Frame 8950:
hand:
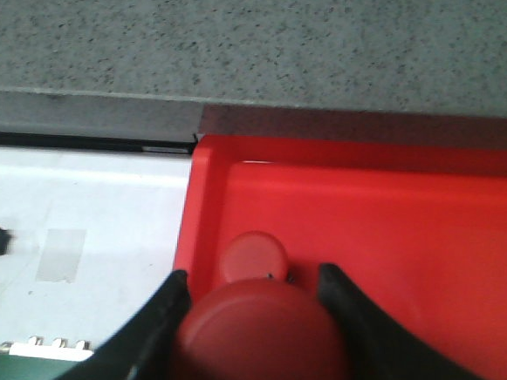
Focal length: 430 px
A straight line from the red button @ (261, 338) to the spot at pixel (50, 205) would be 31.1 cm long.
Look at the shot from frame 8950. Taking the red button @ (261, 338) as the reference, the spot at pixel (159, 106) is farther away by 19.1 cm.
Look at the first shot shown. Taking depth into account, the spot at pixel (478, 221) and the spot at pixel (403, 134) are 9.8 cm apart.
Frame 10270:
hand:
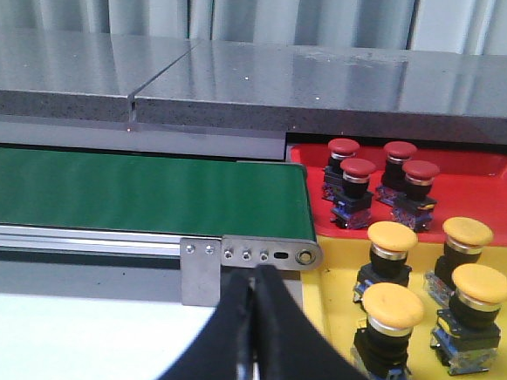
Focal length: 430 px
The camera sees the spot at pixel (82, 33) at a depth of 114.9 cm.
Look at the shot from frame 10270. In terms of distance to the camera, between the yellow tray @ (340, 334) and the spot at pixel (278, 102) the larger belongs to the spot at pixel (278, 102).
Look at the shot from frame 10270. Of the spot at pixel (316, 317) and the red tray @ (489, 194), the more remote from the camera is the red tray @ (489, 194).
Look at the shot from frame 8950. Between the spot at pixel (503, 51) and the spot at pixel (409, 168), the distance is 9.9 cm.
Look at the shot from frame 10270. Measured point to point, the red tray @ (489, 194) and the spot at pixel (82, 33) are 104.8 cm apart.
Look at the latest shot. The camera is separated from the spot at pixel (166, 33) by 119.4 cm.
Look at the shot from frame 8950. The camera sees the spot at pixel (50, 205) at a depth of 34.8 cm.
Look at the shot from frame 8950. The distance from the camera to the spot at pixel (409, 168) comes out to 32.9 cm.
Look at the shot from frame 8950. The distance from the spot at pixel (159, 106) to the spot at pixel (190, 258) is 10.3 cm.
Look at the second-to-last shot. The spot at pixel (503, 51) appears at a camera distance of 27.0 cm.
